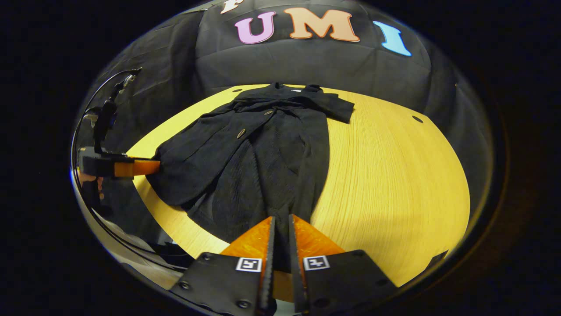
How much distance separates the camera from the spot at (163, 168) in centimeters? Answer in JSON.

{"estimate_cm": 20.5}

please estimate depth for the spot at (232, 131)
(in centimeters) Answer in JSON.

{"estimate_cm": 26.3}

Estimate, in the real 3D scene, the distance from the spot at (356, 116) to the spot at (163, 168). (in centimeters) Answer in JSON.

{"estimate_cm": 46.1}

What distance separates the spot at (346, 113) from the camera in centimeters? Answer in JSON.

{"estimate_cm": 30.6}

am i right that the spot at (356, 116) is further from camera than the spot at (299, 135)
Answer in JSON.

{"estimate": true}

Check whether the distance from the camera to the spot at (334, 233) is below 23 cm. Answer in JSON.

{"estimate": true}

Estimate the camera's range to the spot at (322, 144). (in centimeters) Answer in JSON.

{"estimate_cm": 22.7}

